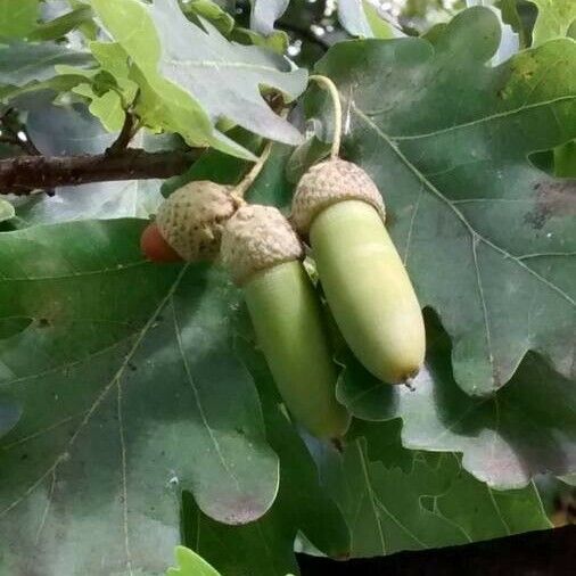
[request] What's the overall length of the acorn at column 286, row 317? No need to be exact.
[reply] About 0.04 meters, I think.
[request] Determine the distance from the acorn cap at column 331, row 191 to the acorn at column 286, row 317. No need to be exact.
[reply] 0.02 meters or so.
